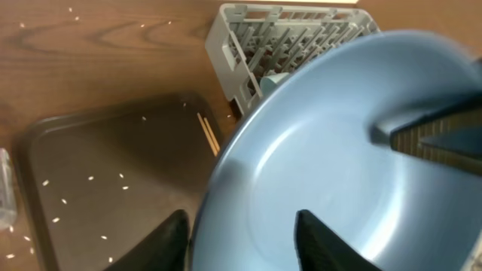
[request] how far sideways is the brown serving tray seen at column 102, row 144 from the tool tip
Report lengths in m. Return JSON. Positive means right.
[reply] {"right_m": -0.223}
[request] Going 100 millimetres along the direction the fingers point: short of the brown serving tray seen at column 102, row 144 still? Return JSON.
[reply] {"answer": true}
